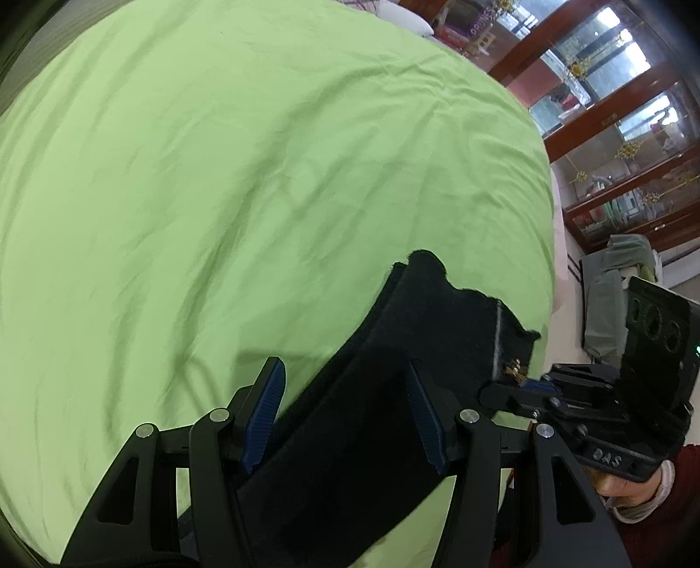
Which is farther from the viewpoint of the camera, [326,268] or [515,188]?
[515,188]

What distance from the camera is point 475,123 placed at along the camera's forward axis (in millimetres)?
265

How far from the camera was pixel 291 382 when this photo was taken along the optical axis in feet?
0.49

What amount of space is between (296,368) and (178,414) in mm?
80

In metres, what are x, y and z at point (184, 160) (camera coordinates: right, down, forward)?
(-0.120, -0.098, 0.158)

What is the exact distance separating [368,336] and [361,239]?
2.62 inches

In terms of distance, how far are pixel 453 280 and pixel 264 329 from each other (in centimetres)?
14.4

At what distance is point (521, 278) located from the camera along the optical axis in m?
0.23

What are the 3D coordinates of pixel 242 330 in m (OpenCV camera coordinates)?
(-0.060, 0.022, 0.148)

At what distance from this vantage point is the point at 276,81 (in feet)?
0.63

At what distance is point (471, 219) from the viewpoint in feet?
0.73

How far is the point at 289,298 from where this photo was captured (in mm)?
161

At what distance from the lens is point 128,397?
0.387 feet

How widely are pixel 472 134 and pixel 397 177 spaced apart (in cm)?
15.3

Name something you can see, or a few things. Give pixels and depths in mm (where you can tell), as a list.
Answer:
- green bedsheet (218, 174): 165 mm
- wooden glass-door cabinet (612, 109)
- gold button (514, 369)

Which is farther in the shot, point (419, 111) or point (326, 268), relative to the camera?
point (419, 111)

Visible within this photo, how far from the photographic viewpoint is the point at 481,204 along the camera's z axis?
233 mm
